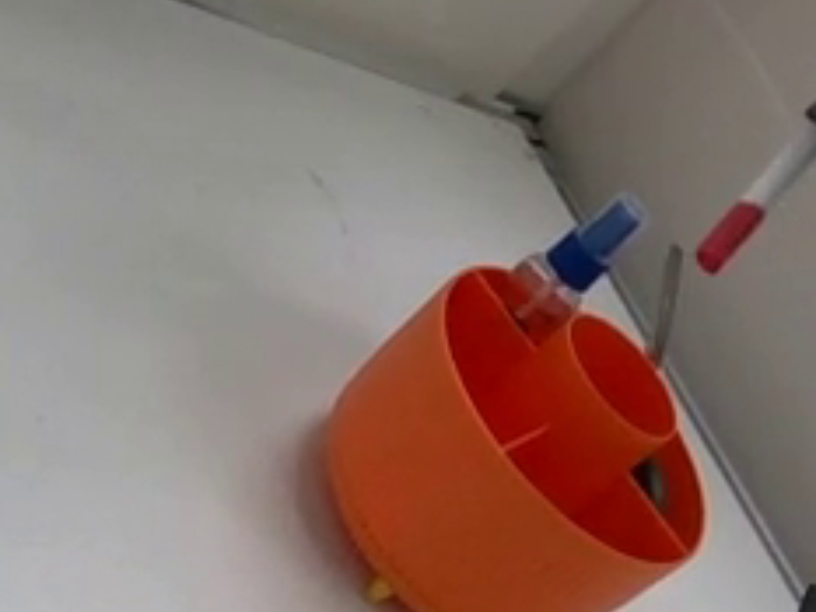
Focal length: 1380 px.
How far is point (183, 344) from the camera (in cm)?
56.2
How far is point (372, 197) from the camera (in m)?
0.75
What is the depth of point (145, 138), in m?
0.63
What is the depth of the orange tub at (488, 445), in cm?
54.2
